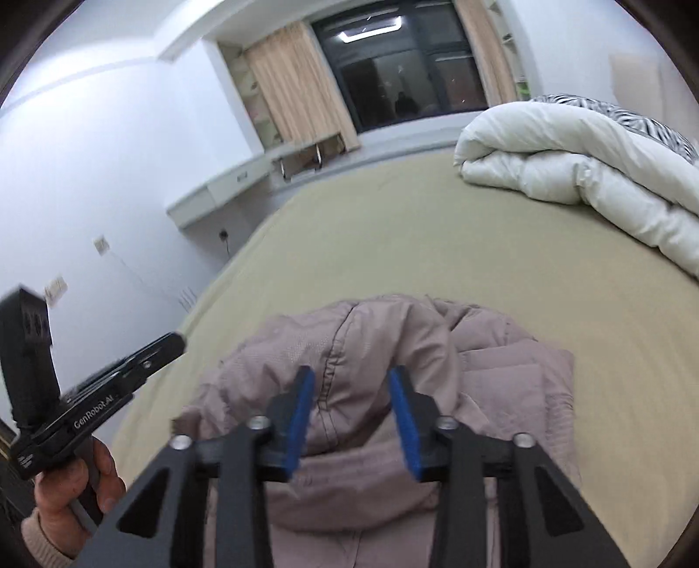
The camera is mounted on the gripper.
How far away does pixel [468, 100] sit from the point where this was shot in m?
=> Approx. 2.24 m.
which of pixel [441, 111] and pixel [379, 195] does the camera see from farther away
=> Pixel [441, 111].
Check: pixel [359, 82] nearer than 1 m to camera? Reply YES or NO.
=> NO.
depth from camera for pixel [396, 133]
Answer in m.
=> Approx. 2.55 m.
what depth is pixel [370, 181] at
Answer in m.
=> Approx. 1.10 m.
